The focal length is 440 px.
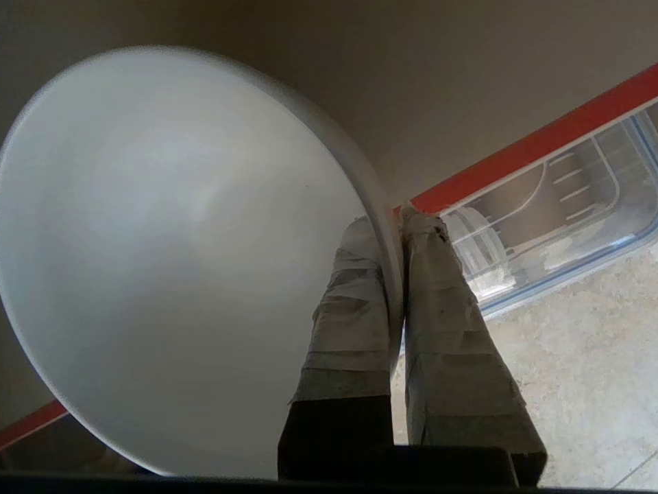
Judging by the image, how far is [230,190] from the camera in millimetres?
162

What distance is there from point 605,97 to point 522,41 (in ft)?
0.11

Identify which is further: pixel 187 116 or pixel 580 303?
pixel 580 303

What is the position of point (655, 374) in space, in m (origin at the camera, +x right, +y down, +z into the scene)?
(0.432, 0.169, 0.549)

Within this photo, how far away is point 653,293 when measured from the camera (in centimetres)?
54.2

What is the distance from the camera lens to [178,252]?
0.538ft

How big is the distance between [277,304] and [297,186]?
4.4 cm

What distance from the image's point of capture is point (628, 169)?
290 millimetres

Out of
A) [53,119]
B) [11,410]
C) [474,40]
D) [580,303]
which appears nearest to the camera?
[53,119]

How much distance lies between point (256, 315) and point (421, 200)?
75mm

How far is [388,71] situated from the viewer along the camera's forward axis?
164 millimetres

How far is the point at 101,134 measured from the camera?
135mm

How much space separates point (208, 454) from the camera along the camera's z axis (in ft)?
0.46

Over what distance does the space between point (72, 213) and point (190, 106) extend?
0.05 metres

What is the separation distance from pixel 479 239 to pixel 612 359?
1.217 feet

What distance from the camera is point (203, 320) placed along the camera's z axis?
0.534ft

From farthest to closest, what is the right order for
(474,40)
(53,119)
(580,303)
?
(580,303) > (474,40) > (53,119)

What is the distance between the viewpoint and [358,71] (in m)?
0.17

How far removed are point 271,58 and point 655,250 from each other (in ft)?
1.89

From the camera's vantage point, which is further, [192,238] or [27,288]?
[192,238]

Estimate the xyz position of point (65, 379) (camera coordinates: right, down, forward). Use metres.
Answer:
(-0.081, 0.041, 0.139)

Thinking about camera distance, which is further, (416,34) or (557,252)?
(557,252)

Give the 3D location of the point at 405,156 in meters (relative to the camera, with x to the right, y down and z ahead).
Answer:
(0.029, -0.034, 0.165)
